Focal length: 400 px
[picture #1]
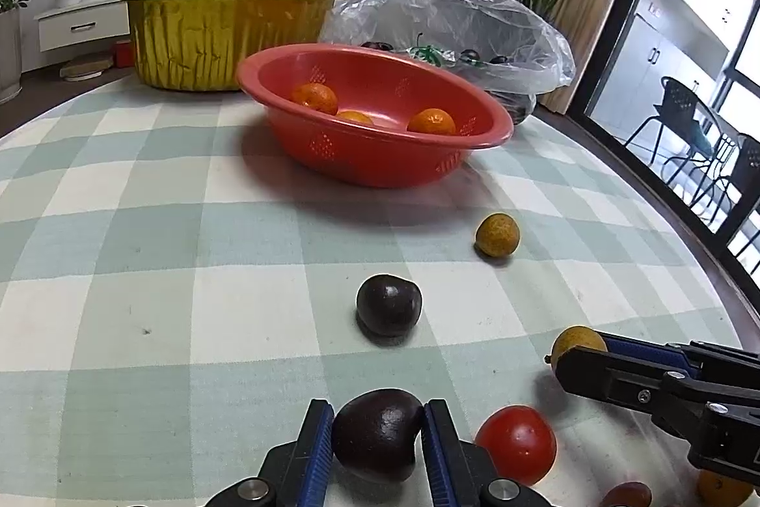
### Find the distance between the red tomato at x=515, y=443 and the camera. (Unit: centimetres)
12.8 cm

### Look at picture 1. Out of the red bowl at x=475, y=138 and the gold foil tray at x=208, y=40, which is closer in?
the red bowl

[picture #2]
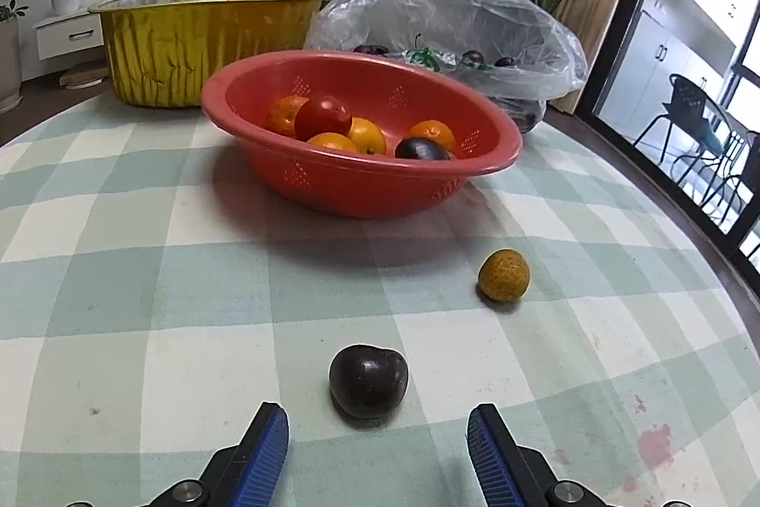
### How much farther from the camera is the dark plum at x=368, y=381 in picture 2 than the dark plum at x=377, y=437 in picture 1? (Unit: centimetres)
2.6 cm

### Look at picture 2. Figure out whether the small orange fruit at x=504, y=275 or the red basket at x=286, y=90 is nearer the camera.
the small orange fruit

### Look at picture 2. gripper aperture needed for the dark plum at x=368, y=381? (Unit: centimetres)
2.8 cm

